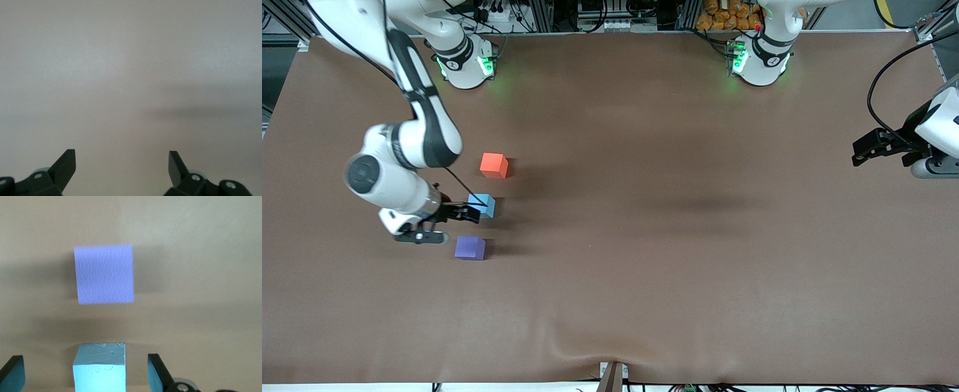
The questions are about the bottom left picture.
Q1. What's the distance to the purple block @ <104, 274> from the camera position (mm)?
A1. 220 millimetres

Q2. What's the distance to the blue block @ <100, 377> from the camera position (mm)?
A2. 232 millimetres

Q3. Find the gripper displacement, left-right and up-down in the camera view, that aligns it with the purple block @ <104, 274>. Measure in mm.
A3. 16 millimetres right, then 62 millimetres up

Q4. need to line up on the blue block @ <100, 377>, how much each way
Measure in mm.
A4. 11 millimetres right, then 52 millimetres down

